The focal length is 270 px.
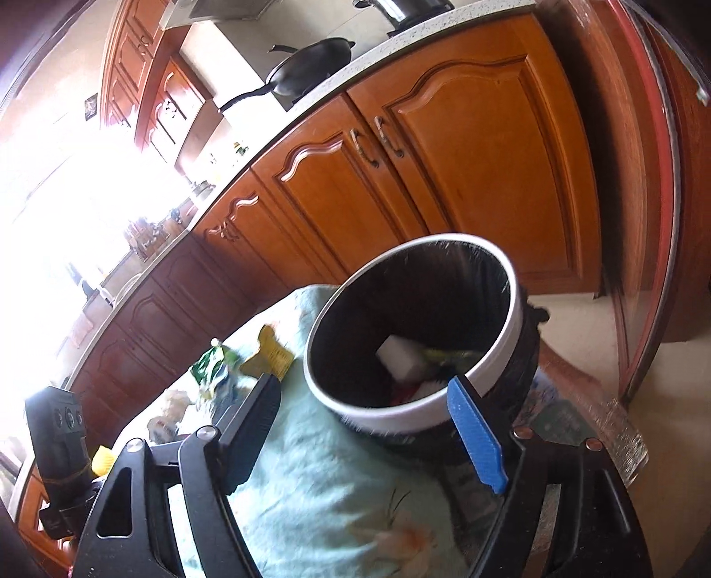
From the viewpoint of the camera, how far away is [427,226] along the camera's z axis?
0.692 m

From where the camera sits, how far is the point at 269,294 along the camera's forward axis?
58.21 inches

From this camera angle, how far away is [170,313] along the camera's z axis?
131.2 centimetres

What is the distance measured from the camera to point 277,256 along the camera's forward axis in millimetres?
1146

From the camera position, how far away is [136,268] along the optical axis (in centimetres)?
143.1

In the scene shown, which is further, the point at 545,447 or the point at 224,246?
the point at 224,246

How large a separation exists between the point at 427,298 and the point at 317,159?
0.553 metres

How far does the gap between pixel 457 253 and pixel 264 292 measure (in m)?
1.397

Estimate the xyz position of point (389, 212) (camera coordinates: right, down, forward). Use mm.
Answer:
(77, -248, 708)

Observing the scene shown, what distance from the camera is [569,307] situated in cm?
61.4

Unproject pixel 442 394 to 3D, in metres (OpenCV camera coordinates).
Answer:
(0.048, 0.053, 0.151)

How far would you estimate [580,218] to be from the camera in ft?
1.474

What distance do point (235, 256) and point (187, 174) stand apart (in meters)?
1.349

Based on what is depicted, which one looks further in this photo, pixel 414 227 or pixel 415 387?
pixel 414 227

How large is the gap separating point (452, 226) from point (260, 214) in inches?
27.87

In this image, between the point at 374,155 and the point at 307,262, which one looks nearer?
the point at 374,155

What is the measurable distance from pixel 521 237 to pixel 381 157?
0.391 m

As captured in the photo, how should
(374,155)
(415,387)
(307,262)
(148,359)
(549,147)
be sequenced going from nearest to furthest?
(415,387), (549,147), (374,155), (307,262), (148,359)

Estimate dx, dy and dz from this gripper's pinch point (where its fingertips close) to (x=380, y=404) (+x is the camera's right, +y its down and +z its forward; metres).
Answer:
(0.020, 0.073, 0.156)

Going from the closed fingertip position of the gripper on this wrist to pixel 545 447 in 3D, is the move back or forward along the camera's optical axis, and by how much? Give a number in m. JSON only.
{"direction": "back", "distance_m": 0.067}

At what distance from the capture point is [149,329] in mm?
1215

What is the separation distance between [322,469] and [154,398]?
162.3 centimetres

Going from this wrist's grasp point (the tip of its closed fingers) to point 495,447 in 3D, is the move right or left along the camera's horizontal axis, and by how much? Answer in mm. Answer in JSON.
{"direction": "right", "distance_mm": 39}

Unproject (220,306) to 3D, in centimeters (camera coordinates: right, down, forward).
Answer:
(-87.3, 1.3, 154.3)

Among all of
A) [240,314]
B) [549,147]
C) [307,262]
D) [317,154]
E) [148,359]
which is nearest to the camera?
[549,147]

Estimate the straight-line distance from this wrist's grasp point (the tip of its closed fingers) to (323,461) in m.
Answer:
0.106

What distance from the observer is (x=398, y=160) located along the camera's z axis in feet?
1.879
